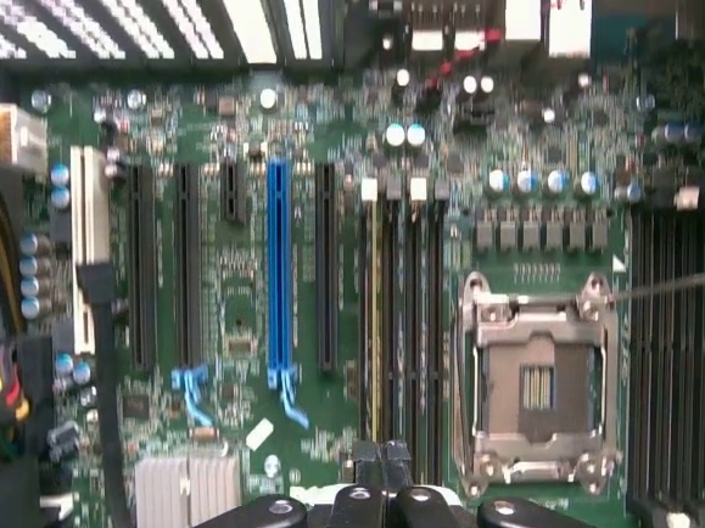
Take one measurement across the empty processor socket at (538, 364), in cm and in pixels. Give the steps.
Real span: about 8.4 cm
Edges: (538, 296), (538, 479)
Span in pixels = 479 - 296 = 183 px
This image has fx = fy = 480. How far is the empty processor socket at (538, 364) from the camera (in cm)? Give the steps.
Depth = focal length * real span / span in pixels = 480 * 8.4 / 183 = 22.0 cm
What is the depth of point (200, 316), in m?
0.215
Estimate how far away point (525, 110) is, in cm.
21.5
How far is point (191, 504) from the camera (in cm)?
21.0
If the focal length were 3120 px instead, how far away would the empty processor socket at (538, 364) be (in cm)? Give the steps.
Depth = focal length * real span / span in pixels = 3120 * 8.4 / 183 = 143.2 cm
